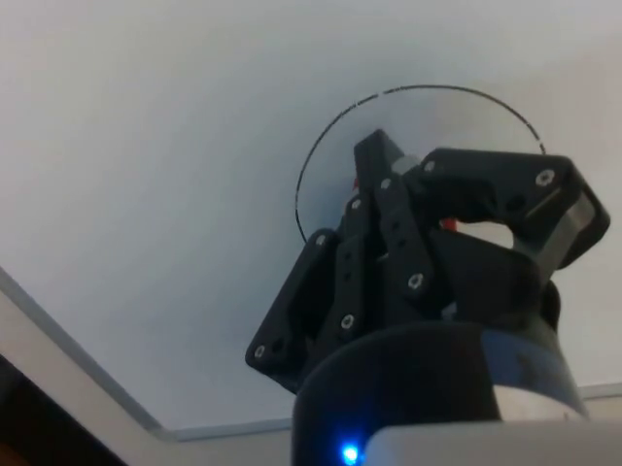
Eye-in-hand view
camera range to pixel x=431, y=72 (cm):
26.1
direct distance pixel x=521, y=19–pixel x=279, y=232 (cm):
16.5
camera range to pixel x=521, y=19 (cm):
24.1
pixel x=83, y=114 depth (cm):
30.0
farthest of pixel x=279, y=232 and pixel x=596, y=92:
pixel x=279, y=232
pixel x=38, y=380 distance from lens (cm):
50.0
